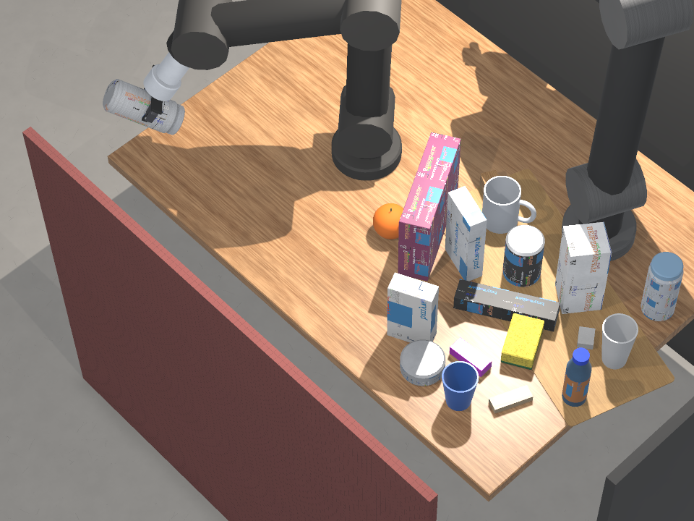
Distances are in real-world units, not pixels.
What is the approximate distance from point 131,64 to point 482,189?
1455mm

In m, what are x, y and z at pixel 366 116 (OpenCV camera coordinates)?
(0.037, -0.281, 3.567)

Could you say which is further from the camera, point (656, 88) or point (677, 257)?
point (656, 88)

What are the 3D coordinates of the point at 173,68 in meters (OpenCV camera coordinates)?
(-0.337, -0.371, 3.540)

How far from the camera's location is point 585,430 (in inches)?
162.95

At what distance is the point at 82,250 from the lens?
3657mm

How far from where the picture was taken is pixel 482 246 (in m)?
3.464

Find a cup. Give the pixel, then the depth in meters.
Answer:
[459,384], 3.388 meters

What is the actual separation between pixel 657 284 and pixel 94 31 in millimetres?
2036

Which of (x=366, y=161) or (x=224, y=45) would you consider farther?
(x=366, y=161)

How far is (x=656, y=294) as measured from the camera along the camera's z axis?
3413mm

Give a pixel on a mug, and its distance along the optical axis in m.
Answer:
(504,205), 3.531 m

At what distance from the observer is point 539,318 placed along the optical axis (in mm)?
3448

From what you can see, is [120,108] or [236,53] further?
[236,53]

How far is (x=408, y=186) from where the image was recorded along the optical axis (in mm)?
3680

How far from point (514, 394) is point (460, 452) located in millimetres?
155

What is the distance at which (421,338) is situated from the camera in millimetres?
3437

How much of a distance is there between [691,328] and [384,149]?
95.4 cm

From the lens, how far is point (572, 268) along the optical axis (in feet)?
11.059
